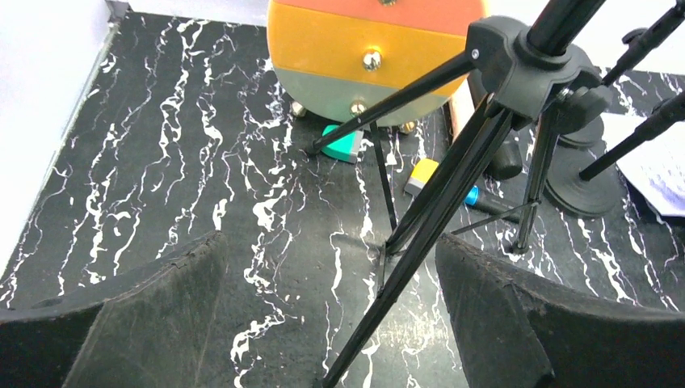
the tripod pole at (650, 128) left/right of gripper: Right.
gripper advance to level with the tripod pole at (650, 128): 22.7 centimeters.
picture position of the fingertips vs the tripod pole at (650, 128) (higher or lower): Lower.
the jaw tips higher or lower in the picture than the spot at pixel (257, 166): Lower.
